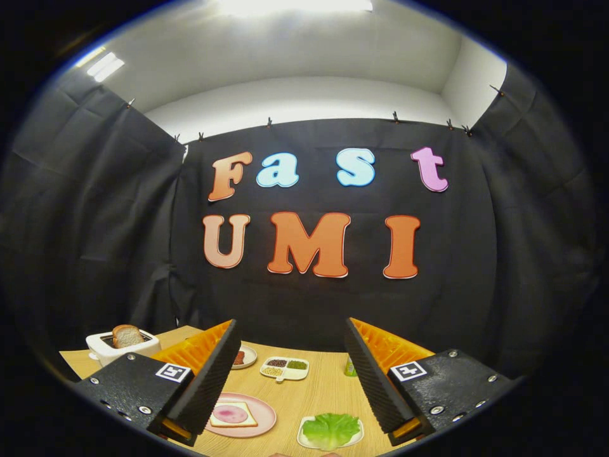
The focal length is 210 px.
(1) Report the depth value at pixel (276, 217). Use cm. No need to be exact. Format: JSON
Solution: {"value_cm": 104}
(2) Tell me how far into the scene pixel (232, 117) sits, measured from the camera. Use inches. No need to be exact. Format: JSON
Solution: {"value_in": 74}
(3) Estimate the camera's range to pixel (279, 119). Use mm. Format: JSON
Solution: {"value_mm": 1518}
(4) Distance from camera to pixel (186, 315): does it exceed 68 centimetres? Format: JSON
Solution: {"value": true}
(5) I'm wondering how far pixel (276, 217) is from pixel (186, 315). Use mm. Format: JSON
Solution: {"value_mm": 906}
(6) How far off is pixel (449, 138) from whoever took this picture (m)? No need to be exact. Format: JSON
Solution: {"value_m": 1.06}
